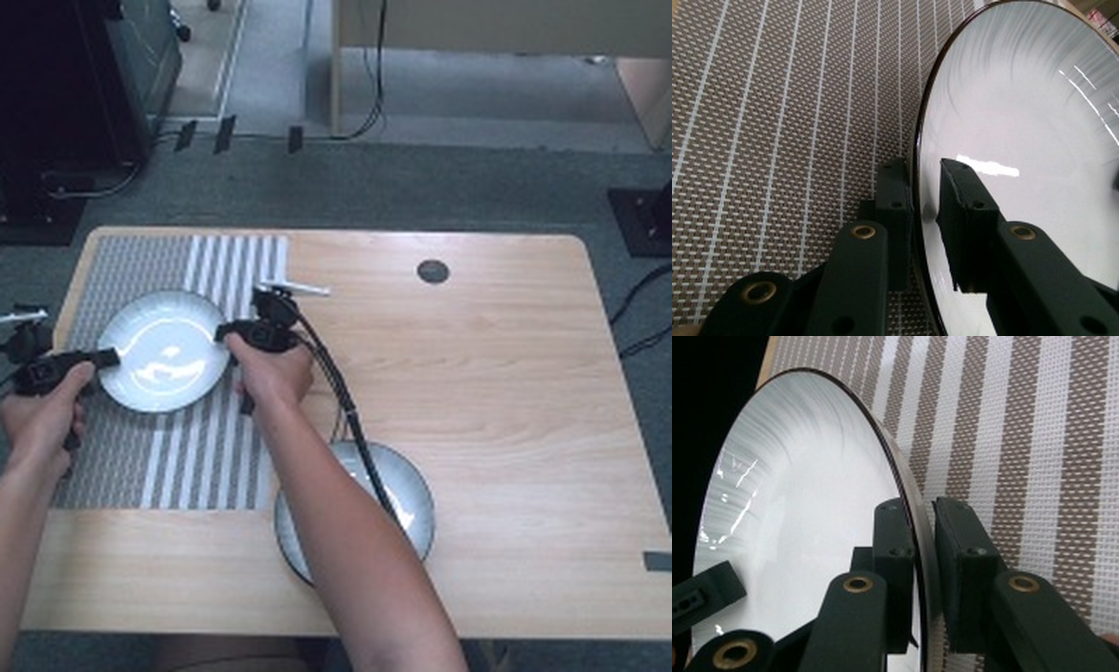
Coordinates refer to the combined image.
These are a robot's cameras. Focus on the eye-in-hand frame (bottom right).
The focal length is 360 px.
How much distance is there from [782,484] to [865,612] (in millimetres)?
145

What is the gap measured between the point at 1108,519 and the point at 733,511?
185 mm

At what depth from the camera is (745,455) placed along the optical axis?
0.636ft

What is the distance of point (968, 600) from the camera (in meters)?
0.074

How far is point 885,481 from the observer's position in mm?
140

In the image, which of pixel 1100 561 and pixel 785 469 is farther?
pixel 785 469

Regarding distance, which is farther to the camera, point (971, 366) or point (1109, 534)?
point (971, 366)

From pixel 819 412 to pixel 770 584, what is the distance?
100 mm

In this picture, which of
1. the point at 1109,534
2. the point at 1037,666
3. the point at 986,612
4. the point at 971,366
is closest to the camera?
the point at 1037,666

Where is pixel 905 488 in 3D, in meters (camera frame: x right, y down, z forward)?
(0.003, -0.004, 0.095)

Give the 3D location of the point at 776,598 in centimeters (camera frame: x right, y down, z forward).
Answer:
(-6.6, 5.2, 19.7)

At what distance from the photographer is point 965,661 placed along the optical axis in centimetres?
12.3

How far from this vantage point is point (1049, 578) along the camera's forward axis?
0.111m

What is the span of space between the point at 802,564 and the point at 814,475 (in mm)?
47

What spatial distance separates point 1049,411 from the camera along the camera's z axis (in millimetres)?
125

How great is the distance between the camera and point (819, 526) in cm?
17.6

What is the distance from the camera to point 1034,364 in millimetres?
133
